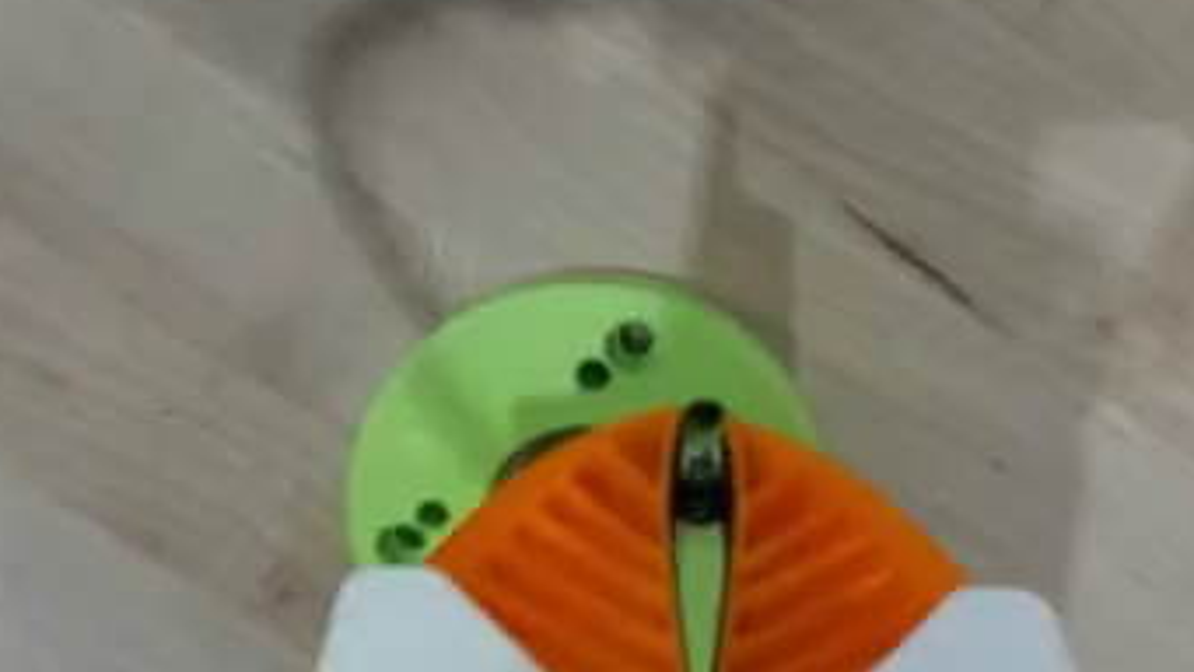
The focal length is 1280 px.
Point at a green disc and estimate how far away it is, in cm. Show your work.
Position in the image: (582, 351)
Endpoints: (353, 456), (756, 337)
Size in pixels = sqrt((756 - 353)**2 + (456 - 337)**2) = 420 px
Real size ~ 7.7 cm
Distance from the camera = focal length * real size / size in pixels = 1280 * 7.7 / 420 = 23.5 cm
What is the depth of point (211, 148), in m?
0.24
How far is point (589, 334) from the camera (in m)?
0.23
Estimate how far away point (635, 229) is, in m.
0.24
